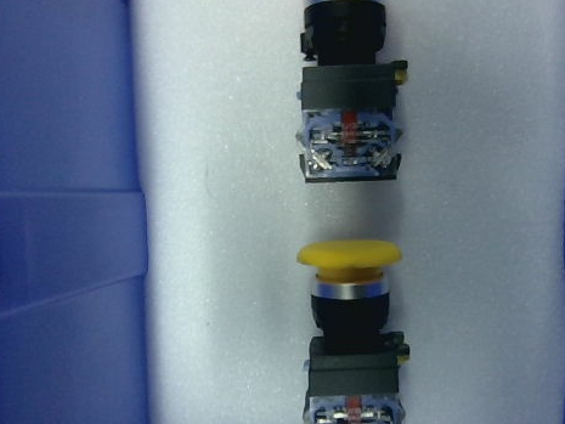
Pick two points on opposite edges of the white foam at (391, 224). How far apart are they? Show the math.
Physical span ≈ 16.5 cm
Edge pixels: (150, 224), (561, 224)
Span in pixels = 561 − 150 = 411 px
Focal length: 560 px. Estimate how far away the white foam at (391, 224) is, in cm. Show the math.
Depth = focal length × physical span / span in pixels = 560 × 16.5 / 411 = 22.5 cm
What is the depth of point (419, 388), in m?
0.233
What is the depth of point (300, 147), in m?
0.224
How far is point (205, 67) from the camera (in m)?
0.221
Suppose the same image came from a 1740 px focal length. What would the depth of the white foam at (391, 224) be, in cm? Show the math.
Depth = focal length × physical span / span in pixels = 1740 × 16.5 / 411 = 69.9 cm
